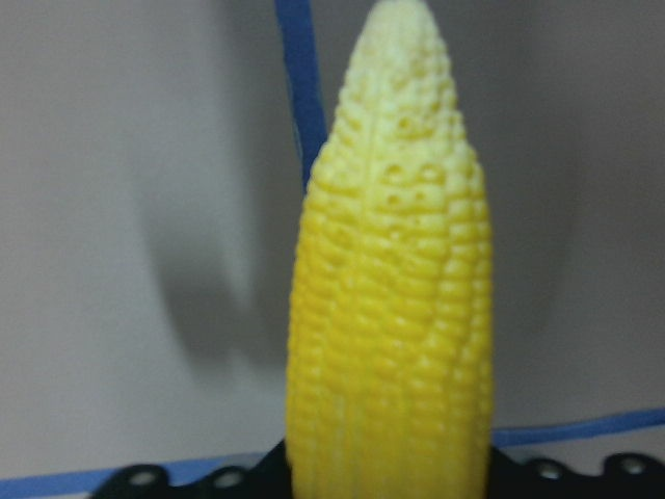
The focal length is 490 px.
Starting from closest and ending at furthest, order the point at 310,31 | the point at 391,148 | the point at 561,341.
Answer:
the point at 391,148
the point at 310,31
the point at 561,341

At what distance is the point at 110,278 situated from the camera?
0.17 m

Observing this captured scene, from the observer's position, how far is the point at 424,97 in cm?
9.5

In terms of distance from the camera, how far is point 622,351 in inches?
7.08

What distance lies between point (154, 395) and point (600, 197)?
0.574 feet

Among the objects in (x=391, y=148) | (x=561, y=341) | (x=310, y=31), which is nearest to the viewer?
(x=391, y=148)

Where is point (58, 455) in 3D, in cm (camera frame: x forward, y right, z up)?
(19.3, -11.3, -8.3)

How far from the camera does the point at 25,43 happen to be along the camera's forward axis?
14.6 centimetres

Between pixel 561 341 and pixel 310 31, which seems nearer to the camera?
pixel 310 31

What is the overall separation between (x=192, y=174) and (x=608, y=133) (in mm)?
134

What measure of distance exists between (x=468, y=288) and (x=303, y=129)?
0.08m

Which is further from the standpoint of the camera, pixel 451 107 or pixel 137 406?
pixel 137 406

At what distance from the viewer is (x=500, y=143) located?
15.6cm

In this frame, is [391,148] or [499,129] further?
[499,129]

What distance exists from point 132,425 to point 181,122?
4.67 inches

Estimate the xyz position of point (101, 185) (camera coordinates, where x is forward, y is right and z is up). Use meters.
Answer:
(0.159, -0.079, 0.021)

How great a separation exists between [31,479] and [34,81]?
0.16 metres

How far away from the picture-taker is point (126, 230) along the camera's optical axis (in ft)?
0.54

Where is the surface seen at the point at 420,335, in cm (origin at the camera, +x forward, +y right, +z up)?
(9.7, 1.6, -1.7)

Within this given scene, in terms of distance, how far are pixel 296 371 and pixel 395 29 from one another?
0.07 meters

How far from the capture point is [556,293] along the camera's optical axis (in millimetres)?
172

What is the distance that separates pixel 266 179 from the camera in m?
0.16

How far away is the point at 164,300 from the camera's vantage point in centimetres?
17.2
